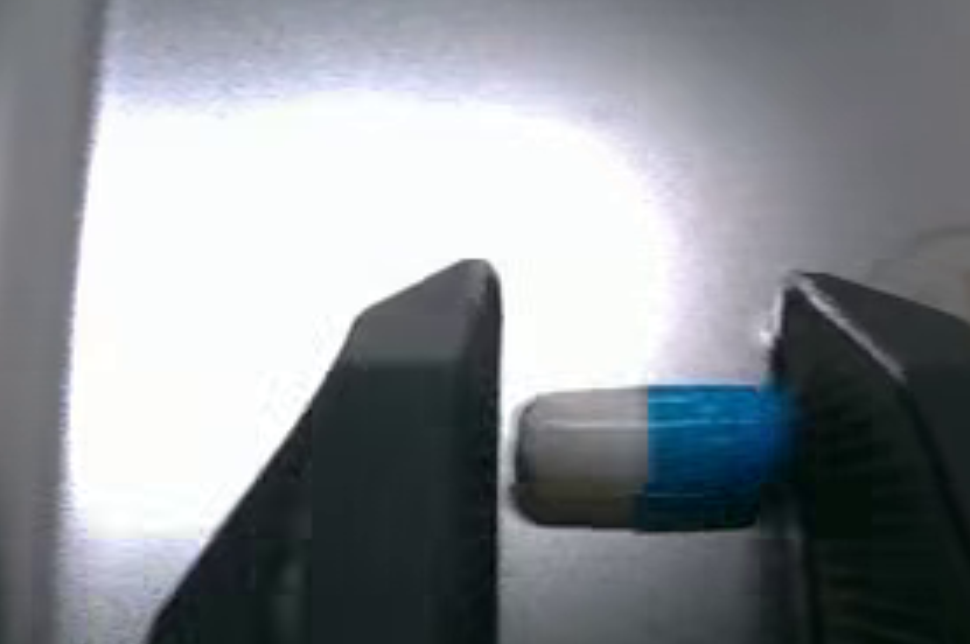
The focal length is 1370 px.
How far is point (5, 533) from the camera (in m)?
0.094
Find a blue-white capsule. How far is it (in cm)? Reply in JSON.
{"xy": [642, 453], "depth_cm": 9.7}
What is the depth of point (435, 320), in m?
0.097
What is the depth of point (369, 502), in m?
0.073
